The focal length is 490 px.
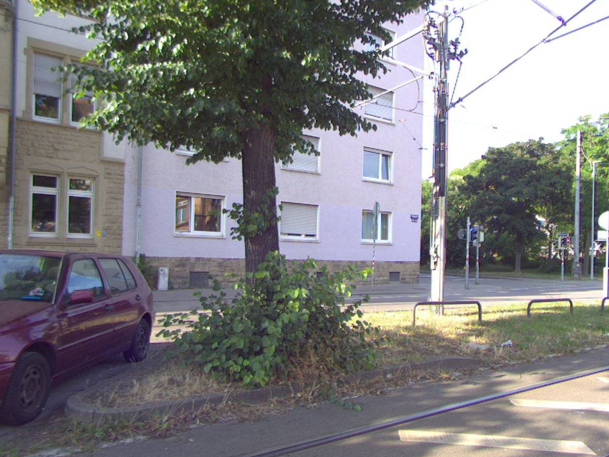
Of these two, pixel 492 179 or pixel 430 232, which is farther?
pixel 492 179

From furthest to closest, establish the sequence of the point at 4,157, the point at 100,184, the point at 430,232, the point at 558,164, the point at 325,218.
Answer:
1. the point at 558,164
2. the point at 325,218
3. the point at 100,184
4. the point at 4,157
5. the point at 430,232

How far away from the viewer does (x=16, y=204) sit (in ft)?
49.1

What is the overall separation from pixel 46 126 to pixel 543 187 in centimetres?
3541

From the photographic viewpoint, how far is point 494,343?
7.43 meters

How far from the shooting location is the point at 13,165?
14.9 metres

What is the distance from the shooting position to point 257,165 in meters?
5.66

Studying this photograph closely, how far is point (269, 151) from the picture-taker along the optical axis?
21.7 ft

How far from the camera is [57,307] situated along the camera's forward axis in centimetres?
460

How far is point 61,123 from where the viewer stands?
1571 cm

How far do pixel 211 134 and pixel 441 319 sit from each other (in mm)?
6588

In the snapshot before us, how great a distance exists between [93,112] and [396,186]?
20209 mm

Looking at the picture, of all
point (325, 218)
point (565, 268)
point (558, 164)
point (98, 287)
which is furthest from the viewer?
point (565, 268)

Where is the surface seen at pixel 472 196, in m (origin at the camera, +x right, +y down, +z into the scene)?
(14.61, -2.68, 42.77)

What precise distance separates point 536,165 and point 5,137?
39.0m

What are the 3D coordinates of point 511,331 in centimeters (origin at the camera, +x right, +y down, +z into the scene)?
(352, 169, 829)

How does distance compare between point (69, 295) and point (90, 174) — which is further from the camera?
point (90, 174)

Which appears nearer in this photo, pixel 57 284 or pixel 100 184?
pixel 57 284

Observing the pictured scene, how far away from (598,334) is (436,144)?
533 centimetres

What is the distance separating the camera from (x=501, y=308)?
40.5 ft

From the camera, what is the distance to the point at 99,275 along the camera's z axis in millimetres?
5539

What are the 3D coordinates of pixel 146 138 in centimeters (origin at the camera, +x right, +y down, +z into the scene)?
(-171, -93, 533)

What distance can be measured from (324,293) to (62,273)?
287cm
